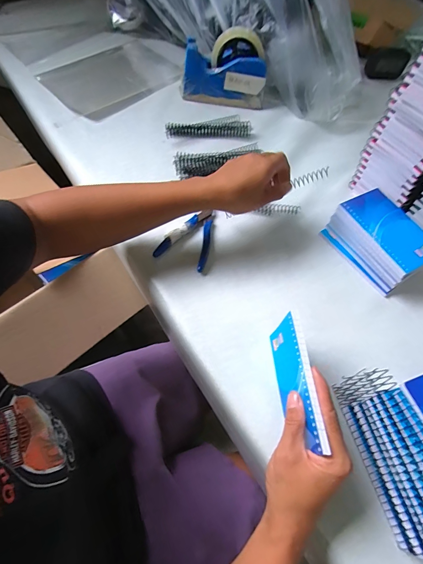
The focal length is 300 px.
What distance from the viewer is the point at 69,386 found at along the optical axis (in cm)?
41.8

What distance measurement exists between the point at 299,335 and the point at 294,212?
24.7cm

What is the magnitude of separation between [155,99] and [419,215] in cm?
51.4

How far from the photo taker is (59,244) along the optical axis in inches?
13.64

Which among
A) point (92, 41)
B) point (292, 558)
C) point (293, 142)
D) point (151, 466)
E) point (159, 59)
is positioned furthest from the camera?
point (159, 59)

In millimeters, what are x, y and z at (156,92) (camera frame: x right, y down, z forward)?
(-109, -377, 601)

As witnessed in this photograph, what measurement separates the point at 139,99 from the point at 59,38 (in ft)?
0.895

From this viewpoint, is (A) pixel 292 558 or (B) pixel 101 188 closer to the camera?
(A) pixel 292 558

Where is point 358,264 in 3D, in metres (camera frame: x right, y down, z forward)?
(0.217, -0.025, 0.446)

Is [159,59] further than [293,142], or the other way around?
[159,59]

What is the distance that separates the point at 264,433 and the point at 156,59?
798 millimetres

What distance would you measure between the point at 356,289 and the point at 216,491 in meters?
0.344

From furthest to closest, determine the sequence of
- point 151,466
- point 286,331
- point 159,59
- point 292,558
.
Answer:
point 159,59 → point 151,466 → point 286,331 → point 292,558

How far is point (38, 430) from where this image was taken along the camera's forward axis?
23.9 centimetres

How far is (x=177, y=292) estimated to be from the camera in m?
0.395

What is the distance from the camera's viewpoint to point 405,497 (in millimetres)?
273

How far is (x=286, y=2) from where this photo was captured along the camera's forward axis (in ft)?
1.564

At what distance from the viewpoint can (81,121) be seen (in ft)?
1.776

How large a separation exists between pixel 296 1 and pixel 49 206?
0.498 meters

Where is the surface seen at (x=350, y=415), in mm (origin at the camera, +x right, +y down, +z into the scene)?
(153, 147, 332)

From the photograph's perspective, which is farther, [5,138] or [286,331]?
[5,138]

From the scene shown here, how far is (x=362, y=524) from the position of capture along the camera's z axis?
0.960ft

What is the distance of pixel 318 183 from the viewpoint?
50.9cm
